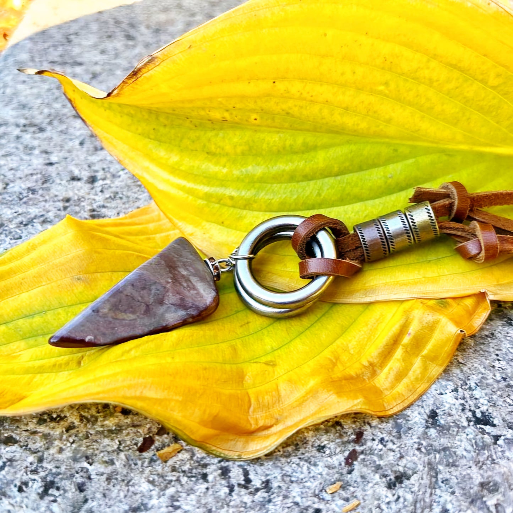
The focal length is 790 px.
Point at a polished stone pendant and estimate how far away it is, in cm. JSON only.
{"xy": [146, 301], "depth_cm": 18.7}
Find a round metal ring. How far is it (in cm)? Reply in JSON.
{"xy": [269, 296], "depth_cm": 19.2}
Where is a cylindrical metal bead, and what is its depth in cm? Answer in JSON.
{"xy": [396, 230], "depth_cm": 19.5}
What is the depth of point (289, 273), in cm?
20.2
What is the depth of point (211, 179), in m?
0.206
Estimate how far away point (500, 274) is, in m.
0.195
